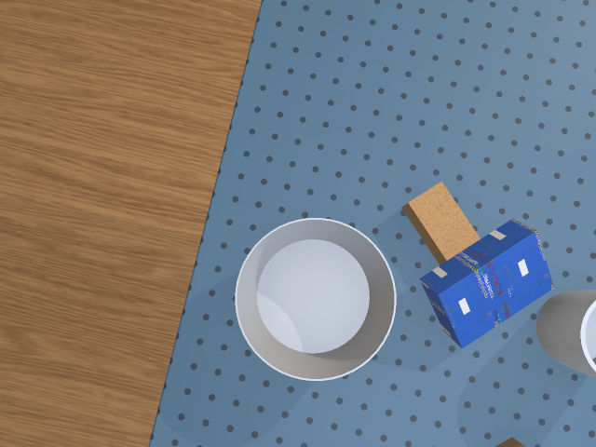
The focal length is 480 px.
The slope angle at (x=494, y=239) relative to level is 58°.
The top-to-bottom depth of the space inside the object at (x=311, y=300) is 0.069 meters.
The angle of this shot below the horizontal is 83°.
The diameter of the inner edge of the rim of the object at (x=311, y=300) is 0.139 meters.
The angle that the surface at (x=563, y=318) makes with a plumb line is 2°.
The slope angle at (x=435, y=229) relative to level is 0°.
